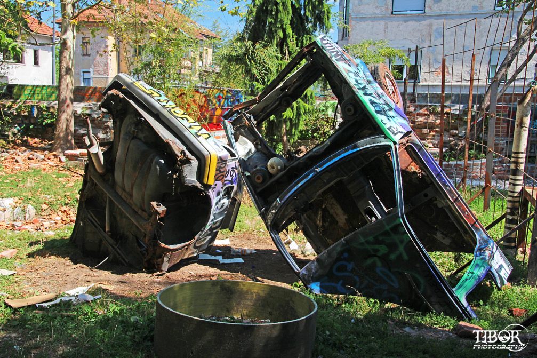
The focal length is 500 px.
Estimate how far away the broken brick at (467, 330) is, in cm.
414.1
